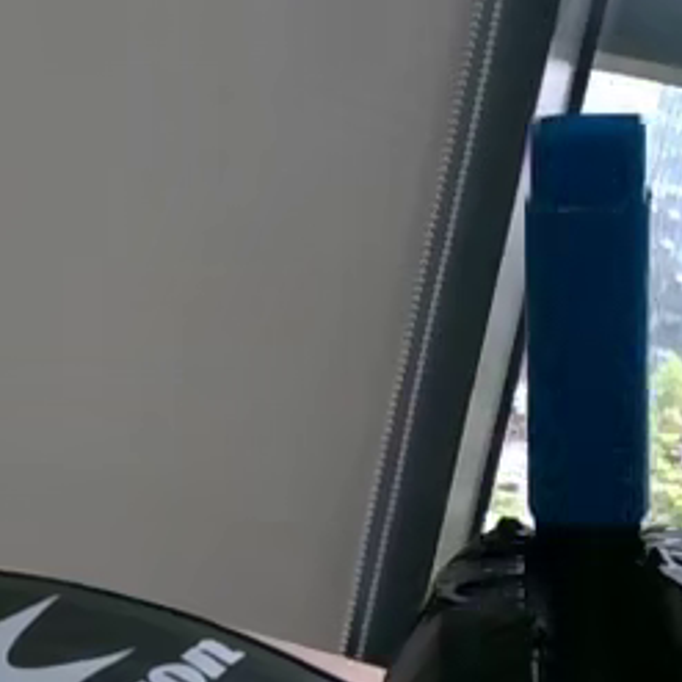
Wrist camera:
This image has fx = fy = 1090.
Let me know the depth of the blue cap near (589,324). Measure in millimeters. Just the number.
91
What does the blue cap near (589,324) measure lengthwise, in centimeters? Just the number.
3.4
